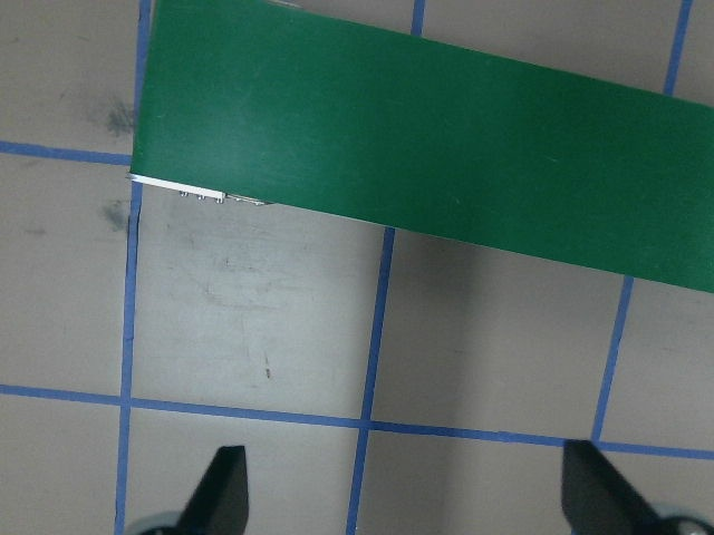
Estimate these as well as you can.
<question>quick q: point column 216, row 98 farther from cam than point column 26, row 451?</question>
<answer>no</answer>
<question>Determine whether point column 113, row 439 is positioned at a distance of less than 92 cm from the camera.</question>
<answer>yes</answer>
<question>Point column 119, row 271 is less than 90 cm from camera, true?</question>
<answer>yes</answer>
<question>How far off is point column 632, row 217 from whoever took this picture (centimeters)?</question>
<answer>In camera coordinates, point column 632, row 217 has a depth of 44 cm.</answer>
